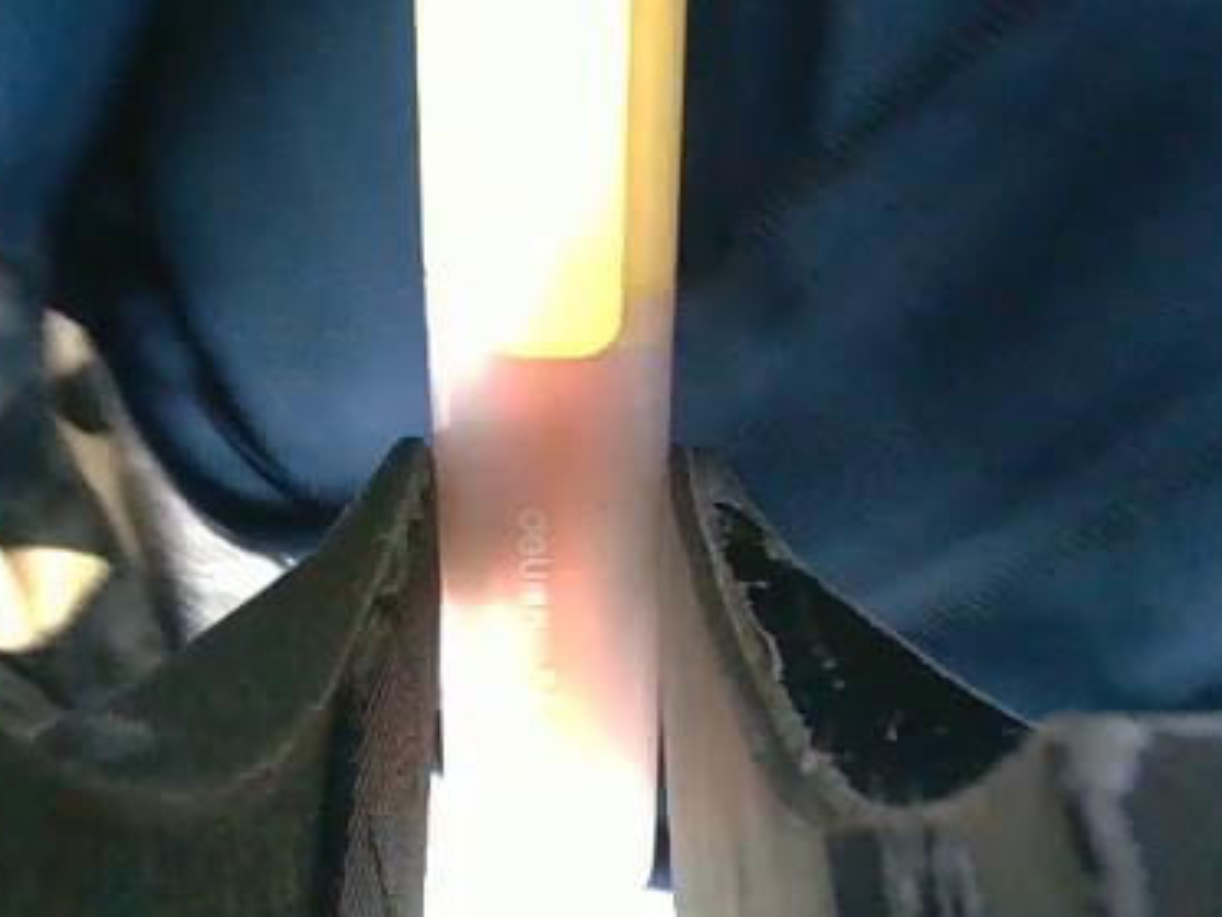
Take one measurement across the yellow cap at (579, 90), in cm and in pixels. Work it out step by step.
Physical size ≈ 2.3 cm
Edge pixels: (418, 90), (678, 90)
Size in pixels = 678 − 418 = 260 px
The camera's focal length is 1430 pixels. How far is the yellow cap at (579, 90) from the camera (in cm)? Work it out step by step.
Depth = focal length × physical size / size in pixels = 1430 × 2.3 / 260 = 12.6 cm
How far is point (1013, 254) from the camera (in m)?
0.173
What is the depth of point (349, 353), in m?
0.234
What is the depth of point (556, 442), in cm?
13.8
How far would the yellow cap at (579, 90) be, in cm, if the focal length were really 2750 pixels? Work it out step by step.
Depth = focal length × physical size / size in pixels = 2750 × 2.3 / 260 = 24.3 cm
